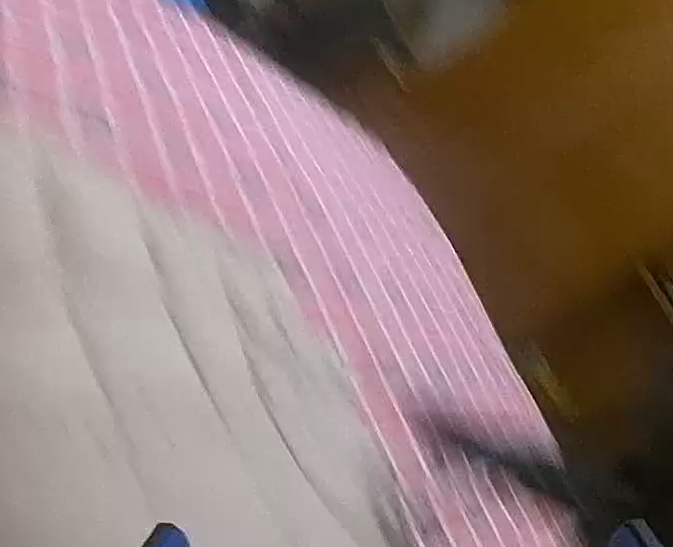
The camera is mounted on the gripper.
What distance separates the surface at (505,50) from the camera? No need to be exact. 192 centimeters
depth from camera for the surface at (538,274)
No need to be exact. 166 centimeters
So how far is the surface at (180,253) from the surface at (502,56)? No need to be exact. 182 centimeters
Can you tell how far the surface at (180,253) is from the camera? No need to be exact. 39 centimeters
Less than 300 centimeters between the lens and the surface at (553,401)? yes
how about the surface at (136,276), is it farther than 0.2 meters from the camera yes
